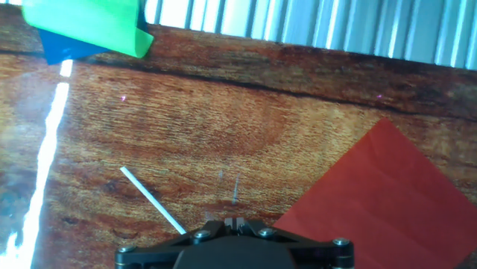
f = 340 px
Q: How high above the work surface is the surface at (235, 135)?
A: Its height is 0.000 meters.
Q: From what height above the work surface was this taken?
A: The camera is at 0.358 meters.
